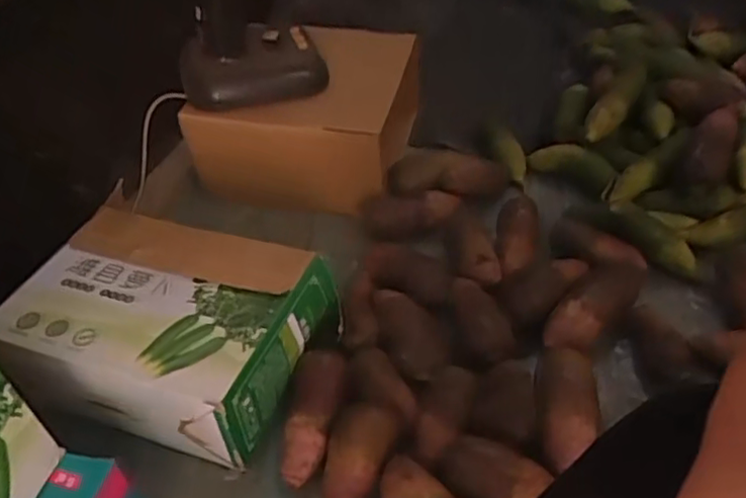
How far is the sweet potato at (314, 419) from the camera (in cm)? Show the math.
Opposite edges: (325, 349), (299, 487)
Real size: about 17.5 cm
Size in the image = sqrt((325 - 299)^2 + (487 - 349)^2) = 140 px
Focal length: about 650 px
Distance = focal length * real size / size in the image = 650 * 17.5 / 140 = 81.2 cm
